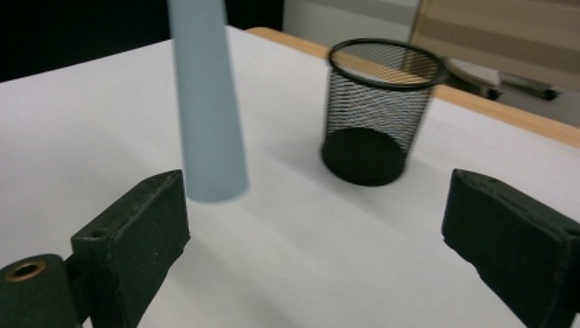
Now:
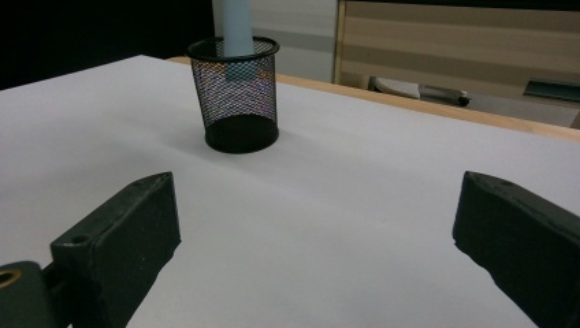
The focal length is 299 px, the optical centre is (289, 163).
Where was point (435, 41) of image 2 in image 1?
[543, 25]
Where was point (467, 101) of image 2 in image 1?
[553, 95]
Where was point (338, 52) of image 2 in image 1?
[417, 26]
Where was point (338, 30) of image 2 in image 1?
[422, 1]
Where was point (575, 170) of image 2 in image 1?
out of view
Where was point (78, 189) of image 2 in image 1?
[195, 211]
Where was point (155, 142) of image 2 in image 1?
[265, 154]
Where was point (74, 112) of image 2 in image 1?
[170, 97]
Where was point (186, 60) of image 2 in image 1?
[270, 33]
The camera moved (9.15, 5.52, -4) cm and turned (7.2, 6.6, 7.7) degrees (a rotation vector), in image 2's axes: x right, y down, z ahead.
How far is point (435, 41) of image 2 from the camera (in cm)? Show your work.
In image 1: (543, 25)
Lens distortion: small
Without the rotation = (543, 25) rotated by (-7.2, -6.6, -7.7) degrees = (463, 51)
Disparity in x = 463 − 435 = 28 px
Pixels from centre = 463 − 289 = 174 px
Depth = (focal length × move right − pixels from centre × move ahead) / disparity = (299 × 9.15 − 174 × (-4)) / 28 = (2735.85 − (-696)) / 28 = 3431.85 / 28 = 122.6 cm
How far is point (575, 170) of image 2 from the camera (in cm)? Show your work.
In image 1: out of view, so can't triangulate
Estimated depth ≈ 27.7 cm
